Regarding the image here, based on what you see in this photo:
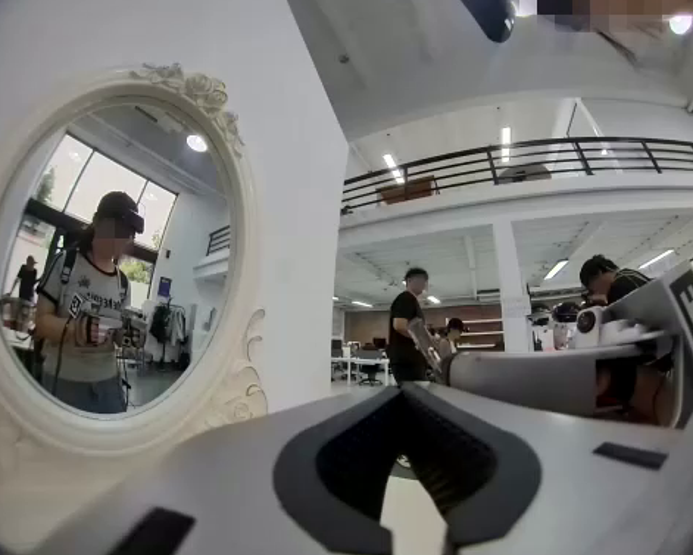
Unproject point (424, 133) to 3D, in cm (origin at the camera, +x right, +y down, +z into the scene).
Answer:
(98.1, -197.2, 255.6)

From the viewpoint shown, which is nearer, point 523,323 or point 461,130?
point 523,323

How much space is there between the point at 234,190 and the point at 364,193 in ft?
9.505

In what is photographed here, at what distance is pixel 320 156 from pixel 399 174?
2.401 m

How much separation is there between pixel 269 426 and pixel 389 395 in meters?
0.053

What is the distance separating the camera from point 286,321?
24.84 inches

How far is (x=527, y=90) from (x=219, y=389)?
3.165 metres

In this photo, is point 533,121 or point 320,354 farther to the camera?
point 533,121

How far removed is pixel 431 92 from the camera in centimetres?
181.2

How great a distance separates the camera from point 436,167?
104.86 inches

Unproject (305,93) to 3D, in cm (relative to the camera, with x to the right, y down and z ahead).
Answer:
(-19.2, -72.4, 74.4)

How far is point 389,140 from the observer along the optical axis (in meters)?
2.781

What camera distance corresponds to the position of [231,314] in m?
0.440

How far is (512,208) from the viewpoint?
2.036 m

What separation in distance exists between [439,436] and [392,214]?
2861 mm

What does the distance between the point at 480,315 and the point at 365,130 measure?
3938 mm

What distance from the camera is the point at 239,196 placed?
46.6 cm

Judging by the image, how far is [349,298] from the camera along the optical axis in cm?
426.6

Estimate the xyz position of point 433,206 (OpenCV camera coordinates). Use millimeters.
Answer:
(1027, -868, 2465)

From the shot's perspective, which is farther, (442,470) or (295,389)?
(295,389)

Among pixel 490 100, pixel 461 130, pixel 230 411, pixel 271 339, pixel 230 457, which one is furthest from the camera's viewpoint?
pixel 461 130

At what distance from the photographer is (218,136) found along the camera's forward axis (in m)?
0.409

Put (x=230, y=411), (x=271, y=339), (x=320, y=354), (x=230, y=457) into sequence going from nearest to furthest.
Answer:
(x=230, y=457), (x=230, y=411), (x=271, y=339), (x=320, y=354)
